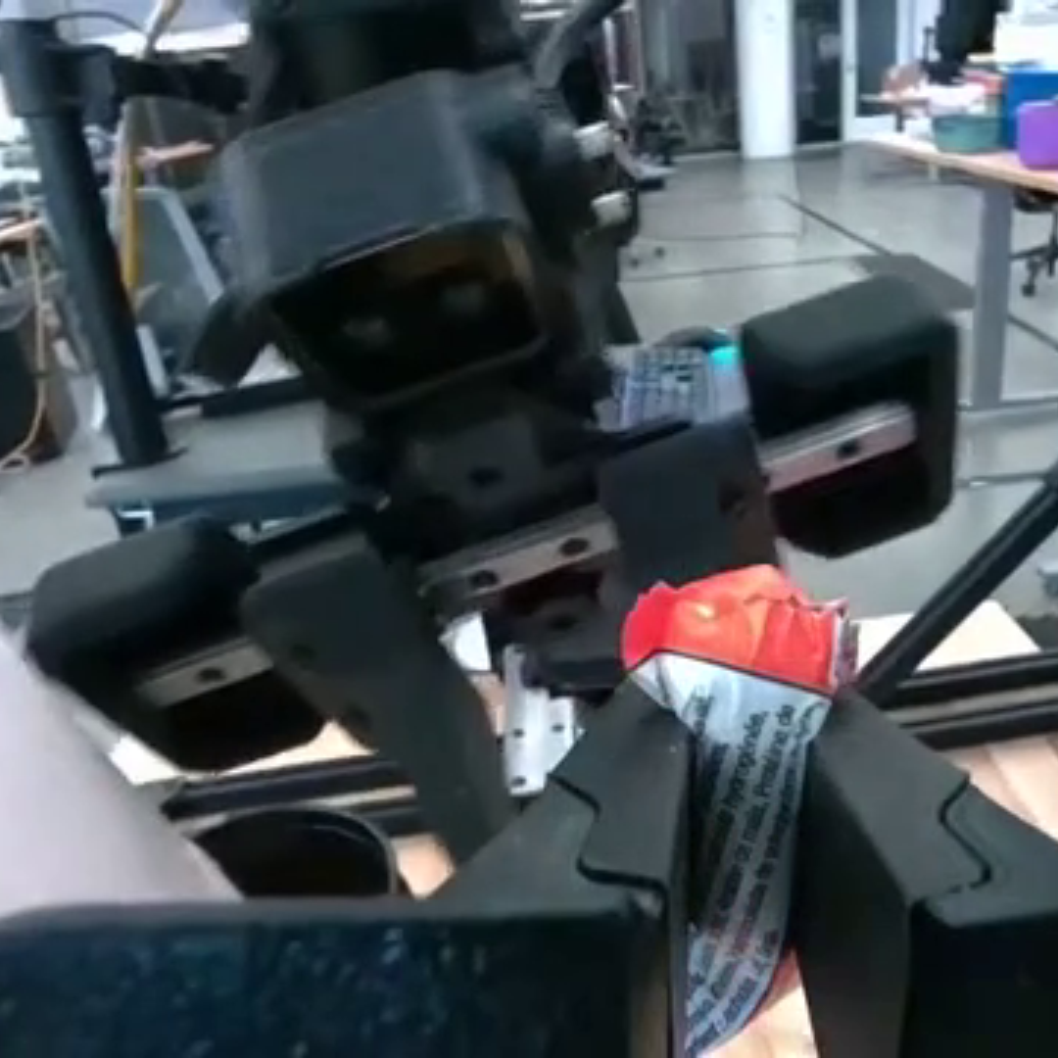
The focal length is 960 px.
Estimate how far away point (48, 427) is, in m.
3.905
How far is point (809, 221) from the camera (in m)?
4.820
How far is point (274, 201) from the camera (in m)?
0.148
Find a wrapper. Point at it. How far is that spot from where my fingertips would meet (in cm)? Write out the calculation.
Where the fingertips would meet: pixel (734, 704), depth ≈ 11.0 cm
Wrapper: pixel (733, 648), depth ≈ 9.1 cm
Ahead = object depth - fingertip depth = 9.1 - 11.0 = -1.9 cm
Right of the fingertips ≈ -0.2 cm
Down from the fingertips ≈ -0.9 cm
Distance = sqrt(ahead^2 + right^2 + down^2) = sqrt((-1.9)^2 + (-0.2)^2 + (-0.9)^2) = 2.1 cm
